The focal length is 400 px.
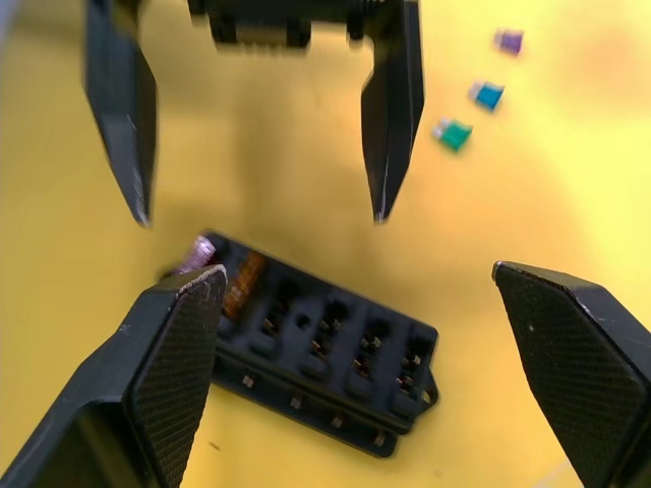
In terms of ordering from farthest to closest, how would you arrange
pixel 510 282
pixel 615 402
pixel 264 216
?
pixel 264 216 > pixel 510 282 > pixel 615 402

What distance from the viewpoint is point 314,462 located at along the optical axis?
137 millimetres

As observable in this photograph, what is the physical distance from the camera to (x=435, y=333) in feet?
0.460

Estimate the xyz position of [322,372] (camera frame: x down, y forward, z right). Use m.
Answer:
(0.042, 0.127, -0.001)

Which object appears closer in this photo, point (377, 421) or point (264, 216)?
point (377, 421)

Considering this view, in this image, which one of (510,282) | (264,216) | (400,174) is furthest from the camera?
(264,216)

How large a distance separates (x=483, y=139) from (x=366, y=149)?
0.110 metres

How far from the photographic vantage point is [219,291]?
0.100 m

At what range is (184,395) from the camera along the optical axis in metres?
0.074

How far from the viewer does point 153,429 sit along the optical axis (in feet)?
0.201

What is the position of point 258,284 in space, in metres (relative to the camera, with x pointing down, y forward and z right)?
(0.015, 0.140, -0.024)

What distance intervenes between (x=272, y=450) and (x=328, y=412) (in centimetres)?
2.3

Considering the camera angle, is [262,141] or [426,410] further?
[262,141]

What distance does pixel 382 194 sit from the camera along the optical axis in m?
0.130

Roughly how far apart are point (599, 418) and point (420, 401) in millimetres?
69

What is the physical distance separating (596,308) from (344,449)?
10.3 centimetres

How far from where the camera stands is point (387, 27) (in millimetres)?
132

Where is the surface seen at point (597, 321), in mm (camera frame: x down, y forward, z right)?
(14, 67, 46)

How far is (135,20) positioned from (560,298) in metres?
0.144

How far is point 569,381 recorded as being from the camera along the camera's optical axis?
2.93 inches

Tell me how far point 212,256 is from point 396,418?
0.083 meters

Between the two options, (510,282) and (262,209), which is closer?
(510,282)

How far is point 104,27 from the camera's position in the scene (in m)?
0.117
